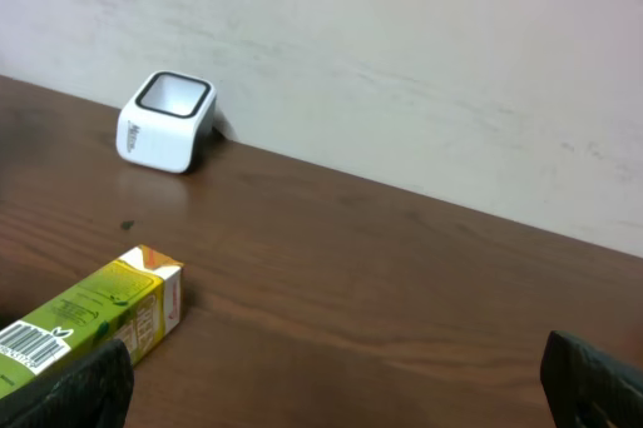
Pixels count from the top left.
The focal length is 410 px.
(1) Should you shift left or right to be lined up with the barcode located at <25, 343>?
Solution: left
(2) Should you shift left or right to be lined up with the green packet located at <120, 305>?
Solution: left
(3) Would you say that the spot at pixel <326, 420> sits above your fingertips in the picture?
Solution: no
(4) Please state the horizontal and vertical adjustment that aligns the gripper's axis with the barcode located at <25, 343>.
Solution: left by 14.8 cm, down by 6.4 cm
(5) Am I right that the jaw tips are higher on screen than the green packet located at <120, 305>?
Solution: no
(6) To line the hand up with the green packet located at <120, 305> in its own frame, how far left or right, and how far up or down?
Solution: left by 12.0 cm, down by 6.8 cm
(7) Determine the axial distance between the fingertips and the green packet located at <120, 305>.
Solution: 11.8 cm
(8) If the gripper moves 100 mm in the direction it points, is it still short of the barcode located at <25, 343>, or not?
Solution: no
